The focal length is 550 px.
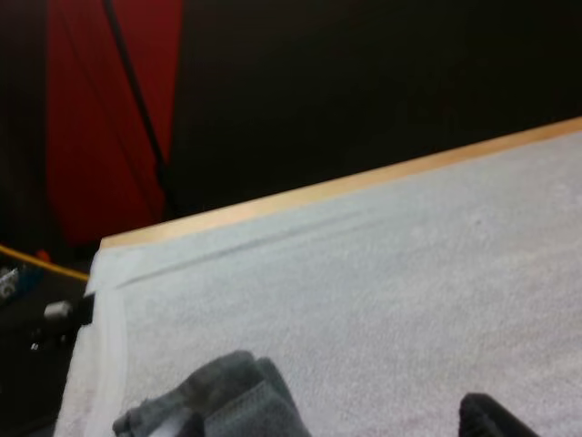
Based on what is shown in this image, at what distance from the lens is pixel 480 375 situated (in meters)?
0.540

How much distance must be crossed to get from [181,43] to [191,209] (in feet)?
1.370

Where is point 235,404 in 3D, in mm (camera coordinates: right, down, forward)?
(-66, 172, 543)

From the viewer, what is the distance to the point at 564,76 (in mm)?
1319

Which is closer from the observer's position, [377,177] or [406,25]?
[377,177]

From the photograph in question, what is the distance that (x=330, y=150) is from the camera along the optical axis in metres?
1.375

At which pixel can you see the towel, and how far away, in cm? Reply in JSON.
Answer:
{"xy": [228, 401], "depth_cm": 54.9}

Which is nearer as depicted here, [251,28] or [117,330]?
[117,330]

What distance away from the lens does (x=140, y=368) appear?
64.4 cm

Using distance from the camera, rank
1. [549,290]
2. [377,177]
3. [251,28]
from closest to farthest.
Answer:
[549,290]
[377,177]
[251,28]

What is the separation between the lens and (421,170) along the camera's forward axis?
894 mm

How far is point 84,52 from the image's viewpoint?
1.243 m

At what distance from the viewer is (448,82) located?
1301mm

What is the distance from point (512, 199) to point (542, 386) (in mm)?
319

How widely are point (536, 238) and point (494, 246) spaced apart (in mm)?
50

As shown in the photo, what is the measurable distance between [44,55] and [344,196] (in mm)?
812

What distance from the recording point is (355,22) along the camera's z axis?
1.236 meters

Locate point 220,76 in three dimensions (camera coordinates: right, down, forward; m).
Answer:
(-0.190, -0.347, 1.279)
